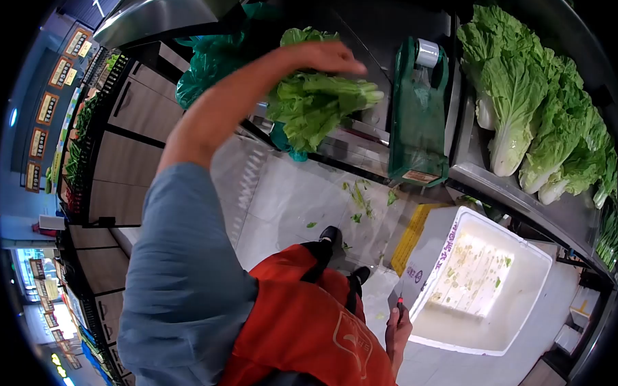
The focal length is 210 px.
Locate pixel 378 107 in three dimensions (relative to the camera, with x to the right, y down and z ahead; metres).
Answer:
(0.161, -0.201, 0.445)

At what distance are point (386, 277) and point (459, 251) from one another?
547mm

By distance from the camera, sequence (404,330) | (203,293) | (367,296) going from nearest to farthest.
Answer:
1. (203,293)
2. (404,330)
3. (367,296)

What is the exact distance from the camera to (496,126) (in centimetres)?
30.0

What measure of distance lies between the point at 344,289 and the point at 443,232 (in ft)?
1.124

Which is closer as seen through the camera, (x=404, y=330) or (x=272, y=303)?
(x=272, y=303)

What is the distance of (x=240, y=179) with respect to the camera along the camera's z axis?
1374mm

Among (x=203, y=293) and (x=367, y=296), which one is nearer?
(x=203, y=293)

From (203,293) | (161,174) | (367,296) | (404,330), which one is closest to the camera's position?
(203,293)

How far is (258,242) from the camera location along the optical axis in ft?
4.164

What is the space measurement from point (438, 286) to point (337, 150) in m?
0.951

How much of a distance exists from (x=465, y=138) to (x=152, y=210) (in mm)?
575

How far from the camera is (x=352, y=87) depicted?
371 mm

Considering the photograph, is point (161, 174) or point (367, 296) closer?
point (161, 174)

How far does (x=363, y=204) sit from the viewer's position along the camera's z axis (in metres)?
1.223

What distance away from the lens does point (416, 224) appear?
104.1 centimetres

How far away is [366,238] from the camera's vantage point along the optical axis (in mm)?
1199

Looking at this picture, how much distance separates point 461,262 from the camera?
27.44 inches

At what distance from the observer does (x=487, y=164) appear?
37.8 cm

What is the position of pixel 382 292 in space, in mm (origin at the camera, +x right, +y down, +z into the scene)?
(445, 612, 1127)

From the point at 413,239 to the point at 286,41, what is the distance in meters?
1.047

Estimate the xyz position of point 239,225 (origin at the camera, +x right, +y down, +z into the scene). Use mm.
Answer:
(-455, 208, 1300)

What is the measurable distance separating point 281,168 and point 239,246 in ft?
1.876
